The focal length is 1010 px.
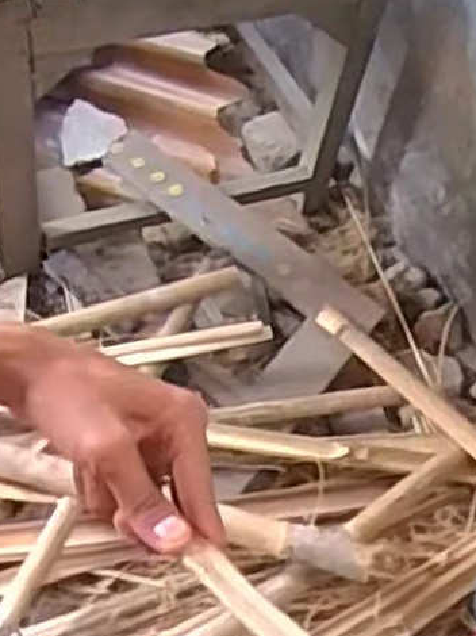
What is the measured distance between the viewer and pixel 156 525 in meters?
0.511

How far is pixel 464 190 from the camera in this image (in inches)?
44.92

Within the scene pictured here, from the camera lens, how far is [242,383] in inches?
44.37

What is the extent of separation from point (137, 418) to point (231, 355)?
642mm

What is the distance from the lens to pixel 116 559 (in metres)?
1.004

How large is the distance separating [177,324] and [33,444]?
0.213 m

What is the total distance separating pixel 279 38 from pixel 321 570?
27.85 inches

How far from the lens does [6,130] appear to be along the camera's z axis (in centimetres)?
103.5

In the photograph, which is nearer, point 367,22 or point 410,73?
point 367,22

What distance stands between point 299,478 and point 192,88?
1.985 ft

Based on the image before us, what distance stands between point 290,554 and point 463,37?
1.803 ft

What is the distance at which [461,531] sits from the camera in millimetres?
1069

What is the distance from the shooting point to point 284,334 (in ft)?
3.957

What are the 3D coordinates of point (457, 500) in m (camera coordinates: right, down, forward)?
(0.229, 0.189, 1.071)

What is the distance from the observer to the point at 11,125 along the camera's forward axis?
3.370 feet

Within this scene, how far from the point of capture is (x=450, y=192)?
1.165 m

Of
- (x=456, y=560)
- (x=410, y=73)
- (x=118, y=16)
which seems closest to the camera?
(x=118, y=16)

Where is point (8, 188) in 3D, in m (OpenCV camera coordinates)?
(-0.249, -0.141, 1.097)

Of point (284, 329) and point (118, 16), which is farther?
point (284, 329)

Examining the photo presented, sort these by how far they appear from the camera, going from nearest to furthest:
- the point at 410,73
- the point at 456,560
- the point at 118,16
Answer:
the point at 118,16
the point at 456,560
the point at 410,73

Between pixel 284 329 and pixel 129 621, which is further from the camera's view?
pixel 284 329

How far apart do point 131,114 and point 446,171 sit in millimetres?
460

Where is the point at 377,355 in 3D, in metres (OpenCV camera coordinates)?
(0.157, 0.041, 1.143)
